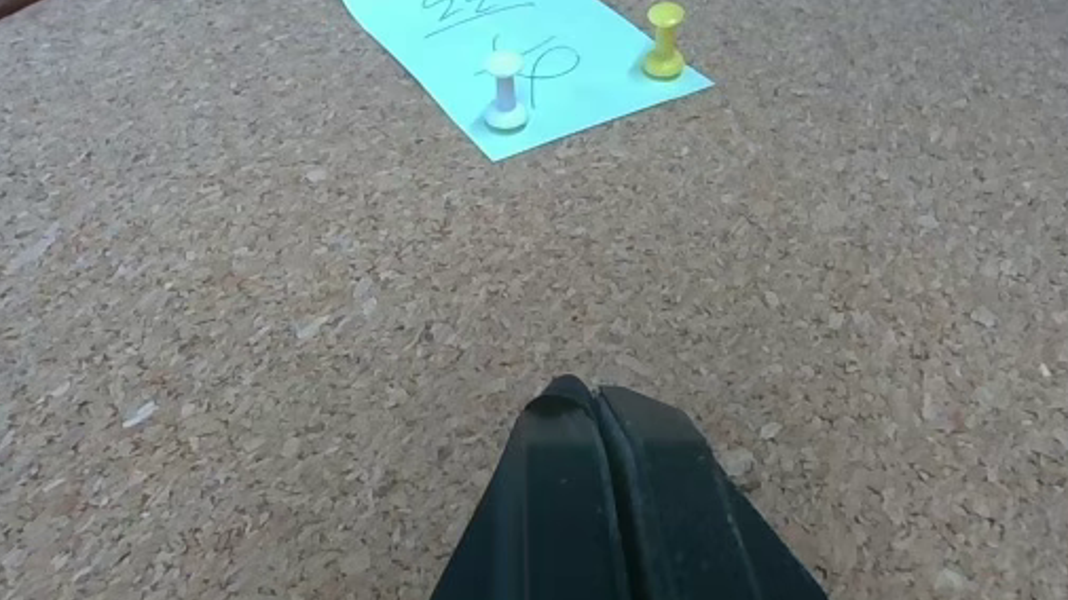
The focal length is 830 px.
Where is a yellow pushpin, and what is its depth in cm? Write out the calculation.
Position in the image: (663, 41)
Opposite edges: (664, 1), (664, 79)
Size in the image = 79 - 1 = 78 px
Actual size ≈ 1.5 cm
Depth = focal length * actual size / size in the image = 830 * 1.5 / 78 = 16.0 cm
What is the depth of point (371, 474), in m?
0.102
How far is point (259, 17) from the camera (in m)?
0.177
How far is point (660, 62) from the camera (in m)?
0.162
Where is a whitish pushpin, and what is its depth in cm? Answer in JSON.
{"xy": [508, 91], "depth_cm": 15.5}
